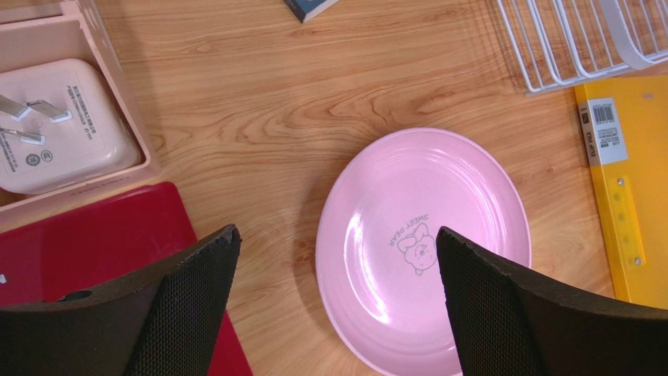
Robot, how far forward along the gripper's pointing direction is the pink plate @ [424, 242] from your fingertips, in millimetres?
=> 73 millimetres
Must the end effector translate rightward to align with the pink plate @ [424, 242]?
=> yes
